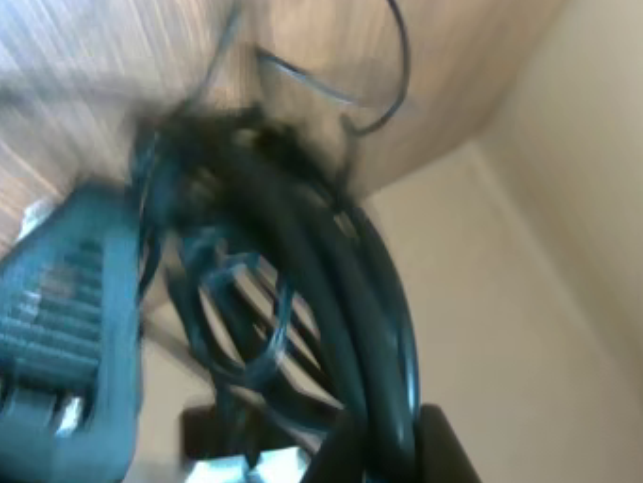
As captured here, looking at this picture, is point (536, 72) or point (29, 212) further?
point (536, 72)

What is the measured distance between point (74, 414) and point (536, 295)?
826mm

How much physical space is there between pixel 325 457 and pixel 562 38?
26.48 inches

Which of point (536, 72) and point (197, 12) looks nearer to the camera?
point (197, 12)

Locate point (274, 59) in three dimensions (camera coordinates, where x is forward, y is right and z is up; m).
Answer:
(0.433, -0.032, 0.128)

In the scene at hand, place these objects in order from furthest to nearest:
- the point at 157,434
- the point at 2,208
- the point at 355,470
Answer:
1. the point at 157,434
2. the point at 2,208
3. the point at 355,470

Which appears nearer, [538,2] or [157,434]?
[538,2]

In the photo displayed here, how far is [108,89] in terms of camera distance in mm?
372

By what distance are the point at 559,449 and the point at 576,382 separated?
10.0cm

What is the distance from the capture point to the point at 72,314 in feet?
0.576

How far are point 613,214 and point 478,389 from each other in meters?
0.319

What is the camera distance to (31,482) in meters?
0.178

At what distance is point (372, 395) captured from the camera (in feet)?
0.255

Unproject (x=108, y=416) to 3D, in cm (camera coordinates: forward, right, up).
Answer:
(18.2, -5.9, -4.9)

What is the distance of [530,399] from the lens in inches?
34.21

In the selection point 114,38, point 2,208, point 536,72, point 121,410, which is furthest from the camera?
point 536,72

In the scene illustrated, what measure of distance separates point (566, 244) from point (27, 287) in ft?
2.665

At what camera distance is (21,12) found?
28.9cm

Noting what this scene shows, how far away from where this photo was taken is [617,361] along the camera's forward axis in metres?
0.879

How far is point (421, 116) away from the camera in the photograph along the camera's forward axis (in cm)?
70.7

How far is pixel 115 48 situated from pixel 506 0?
0.356 m

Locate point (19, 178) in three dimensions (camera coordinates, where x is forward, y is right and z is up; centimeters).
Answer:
(41.3, -19.0, 4.1)

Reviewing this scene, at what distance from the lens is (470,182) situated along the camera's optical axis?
0.943m
